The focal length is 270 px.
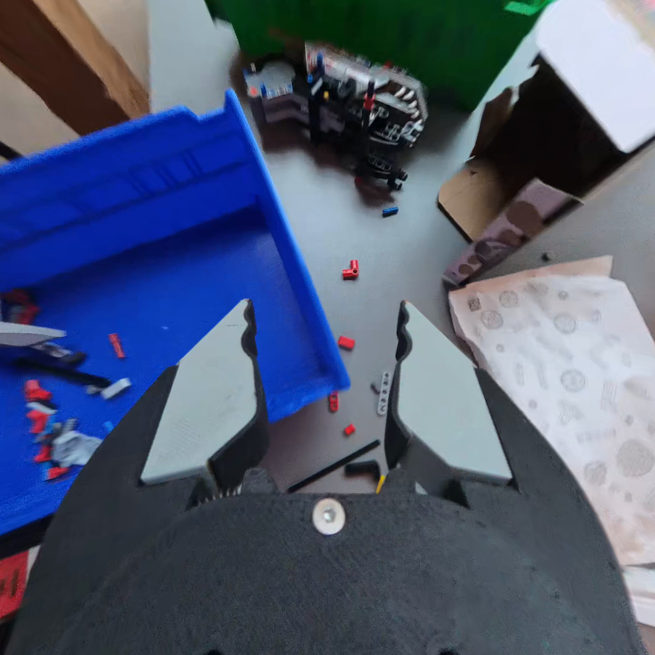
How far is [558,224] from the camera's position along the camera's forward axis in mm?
273

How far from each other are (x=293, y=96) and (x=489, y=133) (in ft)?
0.605

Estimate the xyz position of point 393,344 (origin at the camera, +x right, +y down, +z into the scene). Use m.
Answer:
(0.064, 0.016, 0.266)

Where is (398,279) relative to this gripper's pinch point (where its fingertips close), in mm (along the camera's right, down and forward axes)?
(71, -33, 120)

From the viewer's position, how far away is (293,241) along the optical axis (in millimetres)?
167

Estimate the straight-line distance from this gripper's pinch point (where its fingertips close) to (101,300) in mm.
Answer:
247

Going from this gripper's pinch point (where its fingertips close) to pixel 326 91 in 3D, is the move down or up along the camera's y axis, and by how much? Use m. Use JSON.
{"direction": "up", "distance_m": 0.191}

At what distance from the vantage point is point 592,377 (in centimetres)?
24.1

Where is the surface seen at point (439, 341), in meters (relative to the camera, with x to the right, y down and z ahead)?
(0.042, 0.005, 0.103)

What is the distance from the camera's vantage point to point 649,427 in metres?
0.233

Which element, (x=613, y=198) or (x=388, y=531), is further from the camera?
(x=613, y=198)

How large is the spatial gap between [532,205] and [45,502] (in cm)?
33.8

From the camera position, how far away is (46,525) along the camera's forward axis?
0.830 ft

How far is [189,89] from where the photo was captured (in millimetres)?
300

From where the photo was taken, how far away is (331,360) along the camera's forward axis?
6.82 inches

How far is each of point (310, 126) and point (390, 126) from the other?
0.076 meters

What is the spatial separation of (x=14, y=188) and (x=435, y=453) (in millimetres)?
295

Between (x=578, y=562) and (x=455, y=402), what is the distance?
3.6 centimetres

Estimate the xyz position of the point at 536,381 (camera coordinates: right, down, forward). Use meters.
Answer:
(0.182, 0.047, 0.239)

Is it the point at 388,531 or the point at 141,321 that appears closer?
the point at 388,531

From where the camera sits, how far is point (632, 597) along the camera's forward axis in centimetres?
23.3

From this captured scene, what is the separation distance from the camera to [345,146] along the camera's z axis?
274 mm

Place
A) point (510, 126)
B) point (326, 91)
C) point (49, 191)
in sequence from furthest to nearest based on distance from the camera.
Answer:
1. point (510, 126)
2. point (326, 91)
3. point (49, 191)

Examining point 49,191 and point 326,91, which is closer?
point 49,191

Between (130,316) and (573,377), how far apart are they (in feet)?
1.342

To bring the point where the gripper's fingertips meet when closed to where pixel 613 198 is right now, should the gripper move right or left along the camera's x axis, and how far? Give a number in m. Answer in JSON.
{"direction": "right", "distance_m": 0.287}

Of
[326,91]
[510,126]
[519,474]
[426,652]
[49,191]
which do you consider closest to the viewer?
[426,652]
